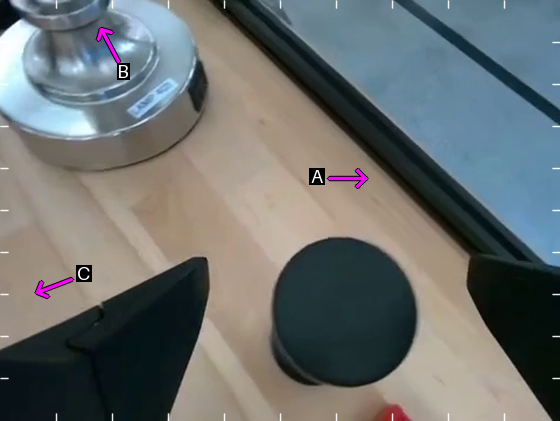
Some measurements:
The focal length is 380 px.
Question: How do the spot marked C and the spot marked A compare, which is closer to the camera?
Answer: the spot marked C

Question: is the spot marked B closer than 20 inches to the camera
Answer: yes

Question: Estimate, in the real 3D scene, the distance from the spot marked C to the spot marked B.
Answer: 5.9 inches

